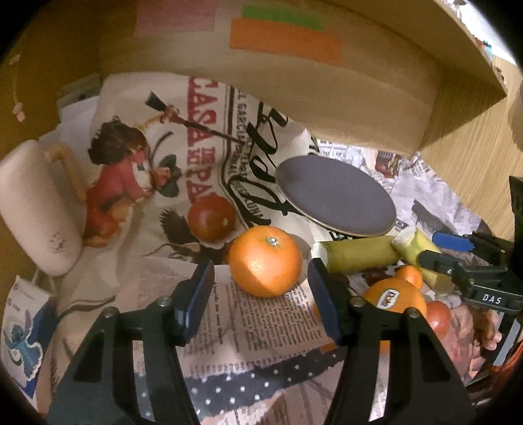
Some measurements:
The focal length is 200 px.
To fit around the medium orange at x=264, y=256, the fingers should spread 60 mm.
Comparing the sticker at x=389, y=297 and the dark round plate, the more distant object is the dark round plate.
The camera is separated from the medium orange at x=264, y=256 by 149 mm.
